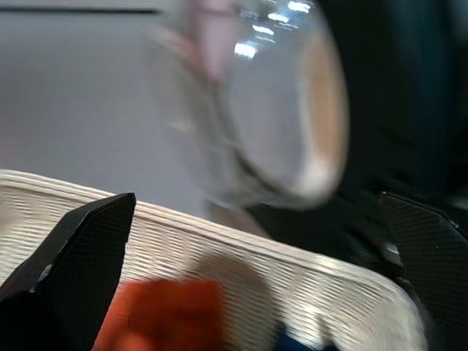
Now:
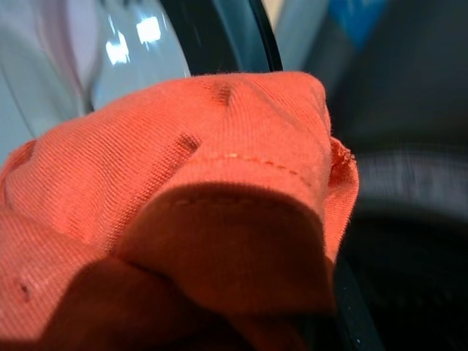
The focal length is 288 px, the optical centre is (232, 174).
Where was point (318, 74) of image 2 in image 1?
out of view
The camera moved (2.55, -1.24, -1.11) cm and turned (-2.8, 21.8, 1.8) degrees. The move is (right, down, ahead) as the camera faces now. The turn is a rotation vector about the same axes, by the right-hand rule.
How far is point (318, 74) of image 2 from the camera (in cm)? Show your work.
In image 1: out of view, so can't triangulate
Estimated depth ≈ 21.5 cm
